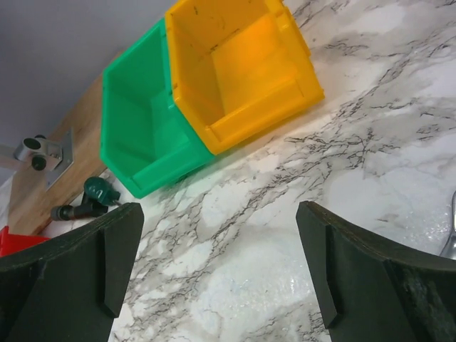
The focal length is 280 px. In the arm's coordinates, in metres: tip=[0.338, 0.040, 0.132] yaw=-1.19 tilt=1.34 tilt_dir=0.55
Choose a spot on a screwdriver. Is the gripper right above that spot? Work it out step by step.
Screwdriver: pixel (98, 189)
Where the gripper would land: (304, 241)
Gap right in the picture ≈ -0.285 m
Gap up in the picture ≈ 0.100 m
Picture right, in the arm's axes = (cos(yaw), sin(yaw)) = (cos(-1.19), sin(-1.19)) = (0.372, -0.928)
Picture up, in the arm's axes = (-sin(yaw), cos(yaw)) = (0.928, 0.372)
Move = gap right · picture right + gap up · picture up = -0.285 · (0.372, -0.928) + 0.100 · (0.928, 0.372) = (-0.013, 0.302) m
Target = tip + move = (0.338, 0.040) + (-0.013, 0.302) = (0.325, 0.342) m
Length of the move = √((-0.013)² + 0.302²) = 0.302 m
Lined up (within 0.02 m)? 0.302 ≥ 0.02, so no
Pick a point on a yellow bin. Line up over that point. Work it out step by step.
Yellow bin: pixel (243, 74)
Where the gripper would land: (304, 241)
Gap right in the picture ≈ -0.046 m
Gap up in the picture ≈ 0.197 m
Picture right, in the arm's axes = (cos(yaw), sin(yaw)) = (cos(-1.19), sin(-1.19)) = (0.372, -0.928)
Picture up, in the arm's axes = (-sin(yaw), cos(yaw)) = (0.928, 0.372)
Move = gap right · picture right + gap up · picture up = -0.046 · (0.372, -0.928) + 0.197 · (0.928, 0.372) = (0.166, 0.116) m
Target = tip + move = (0.338, 0.040) + (0.166, 0.116) = (0.504, 0.156) m
Length of the move = √(0.166² + 0.116²) = 0.203 m
Already lined up (within 0.02 m)? 0.203 ≥ 0.02, so no
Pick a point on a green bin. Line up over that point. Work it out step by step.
Green bin: pixel (151, 146)
Where the gripper would land: (304, 241)
Gap right in the picture ≈ -0.195 m
Gap up in the picture ≈ 0.147 m
Picture right, in the arm's axes = (cos(yaw), sin(yaw)) = (cos(-1.19), sin(-1.19)) = (0.372, -0.928)
Picture up, in the arm's axes = (-sin(yaw), cos(yaw)) = (0.928, 0.372)
Move = gap right · picture right + gap up · picture up = -0.195 · (0.372, -0.928) + 0.147 · (0.928, 0.372) = (0.064, 0.236) m
Target = tip + move = (0.338, 0.040) + (0.064, 0.236) = (0.402, 0.276) m
Length of the move = √(0.064² + 0.236²) = 0.245 m
Already lined up (within 0.02 m)? 0.245 ≥ 0.02, so no
